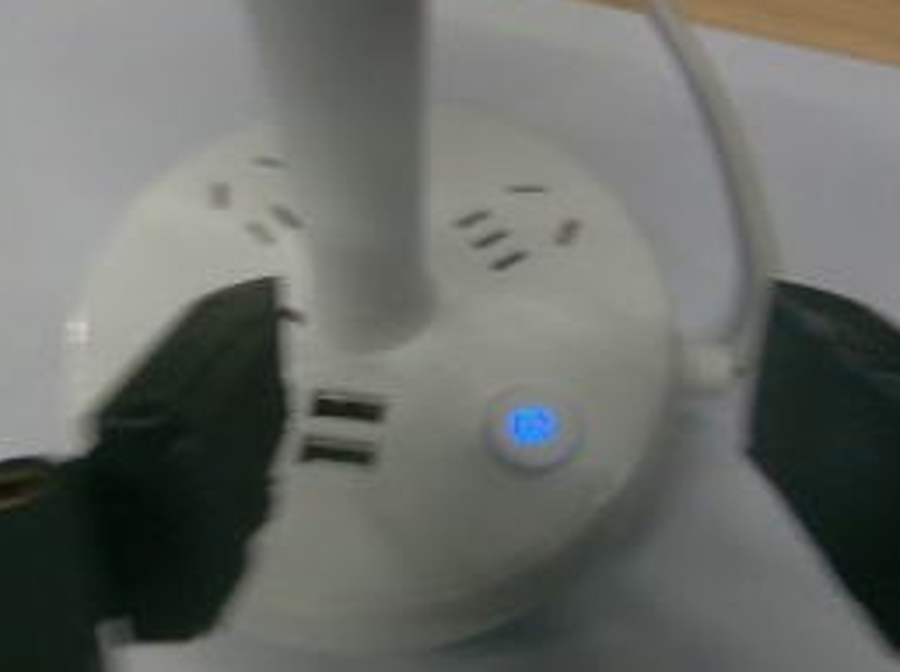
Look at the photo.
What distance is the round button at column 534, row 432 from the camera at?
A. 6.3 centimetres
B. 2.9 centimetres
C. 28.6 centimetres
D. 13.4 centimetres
D
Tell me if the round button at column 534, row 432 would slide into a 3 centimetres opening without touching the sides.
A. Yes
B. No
A
